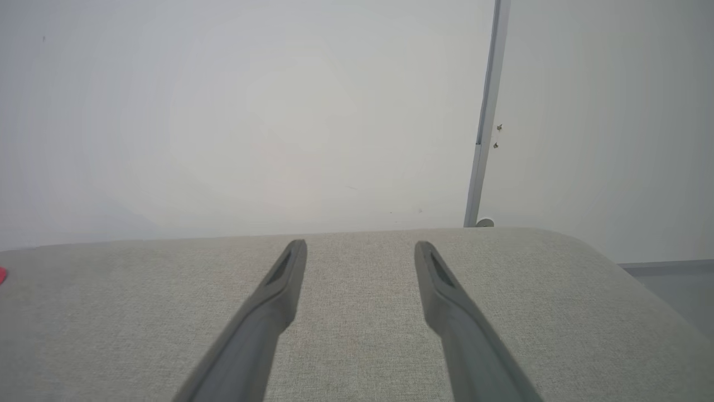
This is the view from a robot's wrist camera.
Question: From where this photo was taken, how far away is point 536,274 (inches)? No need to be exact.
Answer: Roughly 13 inches from the viewpoint.

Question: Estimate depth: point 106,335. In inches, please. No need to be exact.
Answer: 10 inches, roughly.

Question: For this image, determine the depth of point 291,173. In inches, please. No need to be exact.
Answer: Roughly 22 inches.

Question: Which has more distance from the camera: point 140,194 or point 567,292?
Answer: Point 140,194, it's more distant.

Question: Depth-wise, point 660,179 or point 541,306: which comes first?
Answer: Closer: point 541,306

